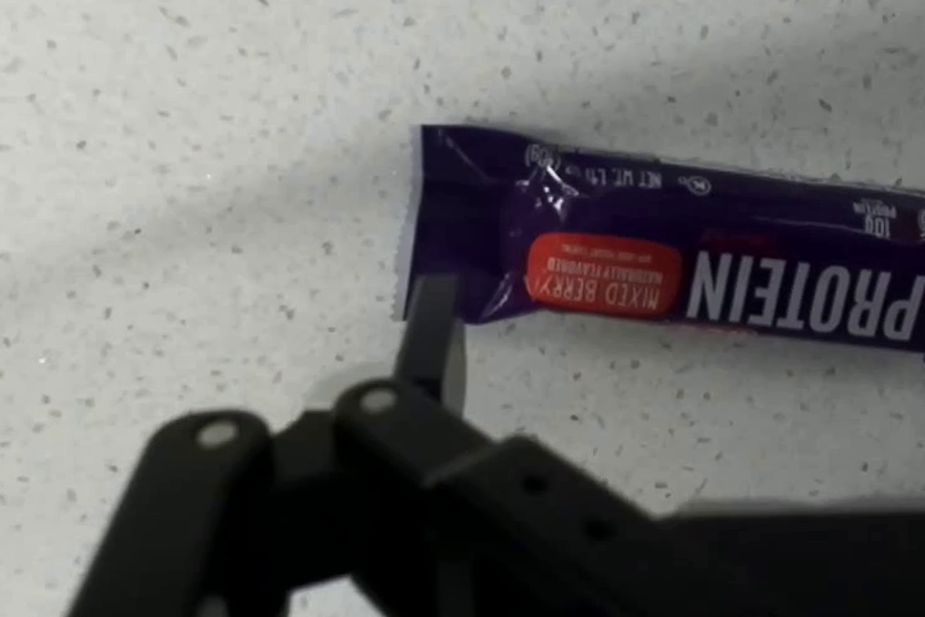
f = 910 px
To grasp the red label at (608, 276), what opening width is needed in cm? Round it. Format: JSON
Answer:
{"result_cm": 2}
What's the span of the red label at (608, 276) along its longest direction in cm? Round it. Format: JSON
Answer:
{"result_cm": 4}
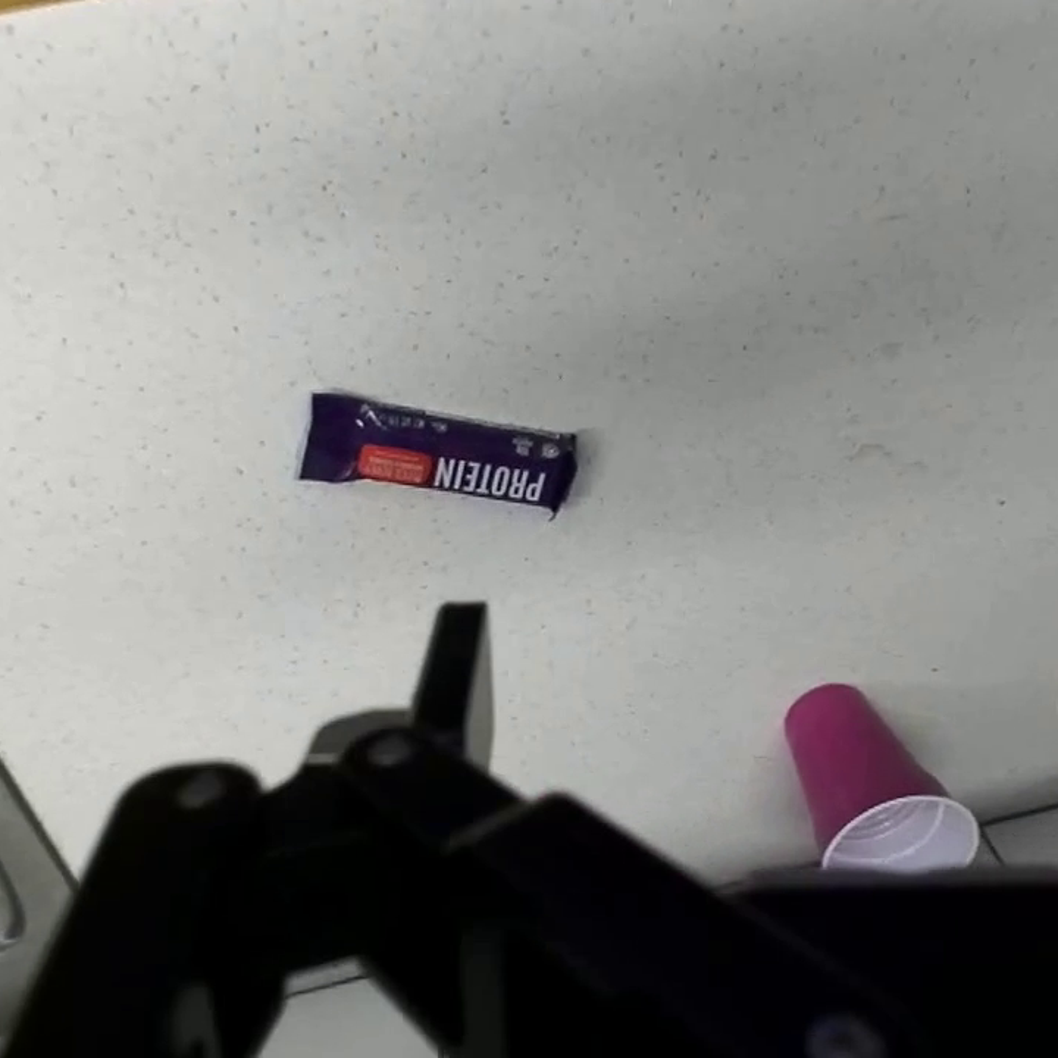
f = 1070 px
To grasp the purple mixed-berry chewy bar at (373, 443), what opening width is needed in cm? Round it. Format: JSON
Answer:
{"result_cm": 4}
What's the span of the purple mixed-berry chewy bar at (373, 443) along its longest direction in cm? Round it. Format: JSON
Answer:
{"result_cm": 14}
